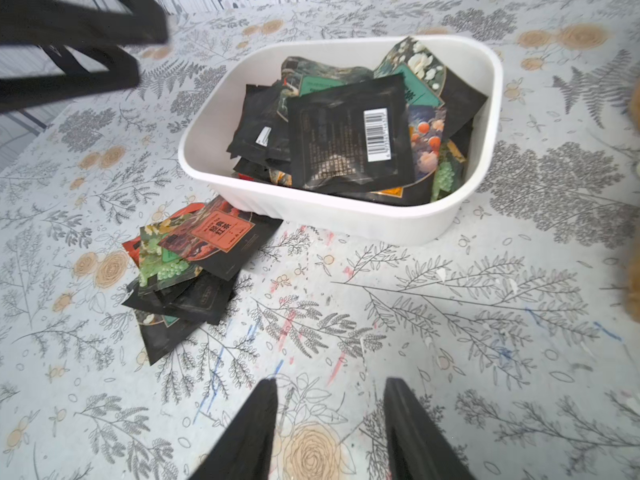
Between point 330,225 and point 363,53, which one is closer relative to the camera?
point 330,225

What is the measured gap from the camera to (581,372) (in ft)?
0.49

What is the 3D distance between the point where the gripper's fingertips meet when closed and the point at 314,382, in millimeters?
100

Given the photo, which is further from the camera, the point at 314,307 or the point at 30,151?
the point at 30,151

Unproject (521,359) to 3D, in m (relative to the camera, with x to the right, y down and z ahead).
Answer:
(0.124, 0.069, 0.160)

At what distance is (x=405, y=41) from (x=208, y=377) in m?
0.30

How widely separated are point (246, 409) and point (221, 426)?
0.14m

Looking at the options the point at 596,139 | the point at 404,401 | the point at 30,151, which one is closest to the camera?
the point at 404,401

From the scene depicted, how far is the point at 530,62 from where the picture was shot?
263 millimetres

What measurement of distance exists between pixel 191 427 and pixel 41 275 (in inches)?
10.30

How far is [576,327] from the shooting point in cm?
15.9

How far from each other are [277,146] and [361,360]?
162mm

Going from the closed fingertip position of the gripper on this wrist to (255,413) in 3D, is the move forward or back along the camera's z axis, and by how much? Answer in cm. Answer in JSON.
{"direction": "back", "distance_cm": 2.0}

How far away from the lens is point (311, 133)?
20.1 centimetres

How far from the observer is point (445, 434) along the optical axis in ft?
0.51

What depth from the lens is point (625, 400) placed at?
139mm

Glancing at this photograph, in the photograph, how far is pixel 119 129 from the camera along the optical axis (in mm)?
415

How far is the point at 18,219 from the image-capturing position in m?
0.37

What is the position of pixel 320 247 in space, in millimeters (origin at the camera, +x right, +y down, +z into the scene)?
(1, 6, 233)

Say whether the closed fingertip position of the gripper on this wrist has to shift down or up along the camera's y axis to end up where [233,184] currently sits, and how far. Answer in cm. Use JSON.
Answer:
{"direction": "up", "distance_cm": 8.9}

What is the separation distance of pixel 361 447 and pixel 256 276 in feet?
0.46

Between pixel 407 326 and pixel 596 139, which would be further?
pixel 596 139

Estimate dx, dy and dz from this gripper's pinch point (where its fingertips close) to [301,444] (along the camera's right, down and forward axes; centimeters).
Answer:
(-1.6, 7.0, 7.7)

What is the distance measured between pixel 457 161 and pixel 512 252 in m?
0.07

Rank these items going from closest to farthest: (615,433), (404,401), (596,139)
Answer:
(404,401) → (615,433) → (596,139)

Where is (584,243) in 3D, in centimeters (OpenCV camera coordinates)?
(18.3, 0.2, 17.9)

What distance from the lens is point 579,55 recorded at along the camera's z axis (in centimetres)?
25.2
